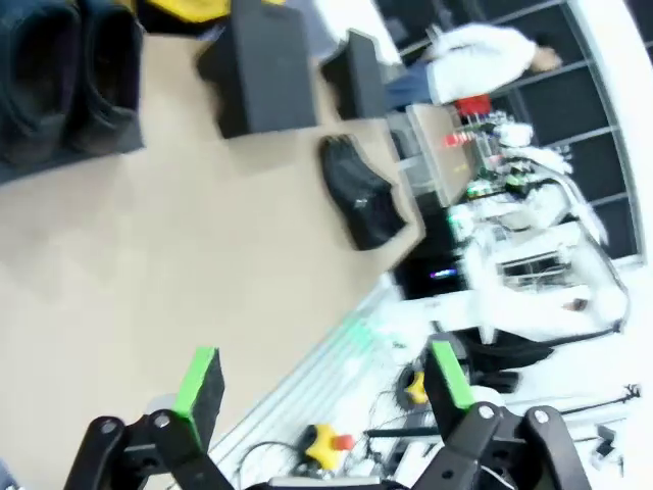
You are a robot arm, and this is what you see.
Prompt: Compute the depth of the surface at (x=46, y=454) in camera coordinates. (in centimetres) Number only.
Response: 25

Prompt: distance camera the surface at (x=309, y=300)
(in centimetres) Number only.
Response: 66

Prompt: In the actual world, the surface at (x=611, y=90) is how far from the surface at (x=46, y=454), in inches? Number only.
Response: 167

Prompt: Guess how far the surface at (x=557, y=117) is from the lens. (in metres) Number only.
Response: 3.23

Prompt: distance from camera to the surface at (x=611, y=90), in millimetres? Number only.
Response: 2594

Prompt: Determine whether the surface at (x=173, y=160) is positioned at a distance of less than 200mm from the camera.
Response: no

